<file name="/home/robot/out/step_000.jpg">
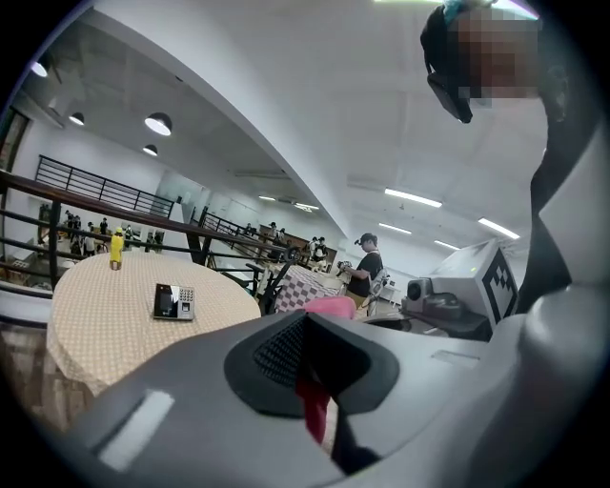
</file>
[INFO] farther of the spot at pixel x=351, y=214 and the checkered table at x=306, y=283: spot at pixel x=351, y=214
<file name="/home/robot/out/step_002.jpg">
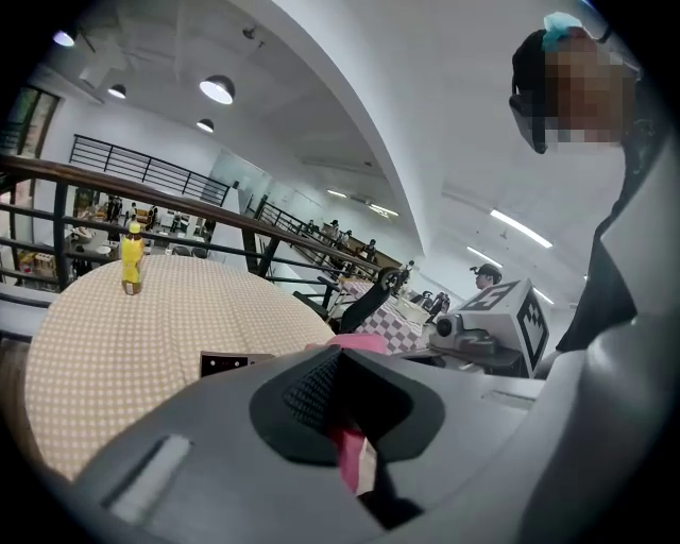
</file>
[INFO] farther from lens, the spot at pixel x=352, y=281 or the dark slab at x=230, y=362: spot at pixel x=352, y=281
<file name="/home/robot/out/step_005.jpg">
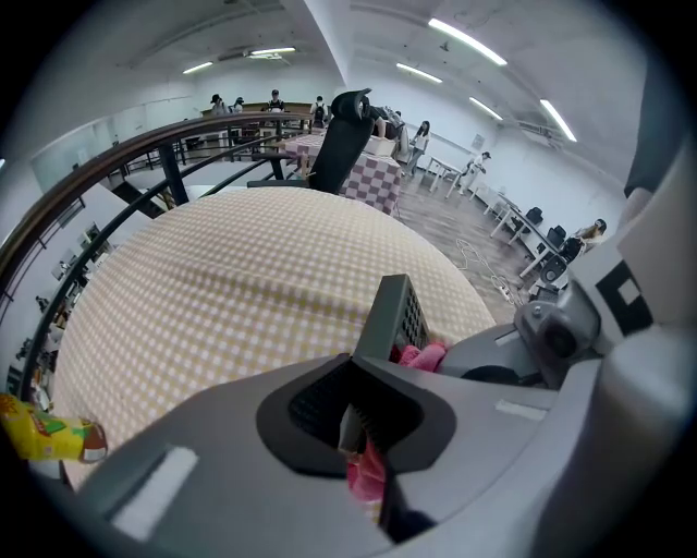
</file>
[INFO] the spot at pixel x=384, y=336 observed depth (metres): 0.13
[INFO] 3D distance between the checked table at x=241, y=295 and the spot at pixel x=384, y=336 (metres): 0.24
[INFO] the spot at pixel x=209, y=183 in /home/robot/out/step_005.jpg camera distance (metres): 2.81
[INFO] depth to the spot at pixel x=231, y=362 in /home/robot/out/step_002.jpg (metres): 0.27
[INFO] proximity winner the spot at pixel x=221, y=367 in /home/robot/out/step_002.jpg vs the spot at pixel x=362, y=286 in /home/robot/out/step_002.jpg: spot at pixel x=221, y=367 in /home/robot/out/step_002.jpg
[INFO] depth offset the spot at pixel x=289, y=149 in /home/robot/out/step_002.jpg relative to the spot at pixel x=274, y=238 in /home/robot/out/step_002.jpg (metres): 5.01
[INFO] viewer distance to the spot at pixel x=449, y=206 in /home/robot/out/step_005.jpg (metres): 3.43
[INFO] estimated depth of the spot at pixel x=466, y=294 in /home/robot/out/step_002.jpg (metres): 5.39
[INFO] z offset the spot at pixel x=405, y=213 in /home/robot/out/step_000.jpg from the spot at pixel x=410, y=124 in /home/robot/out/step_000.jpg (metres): 3.47
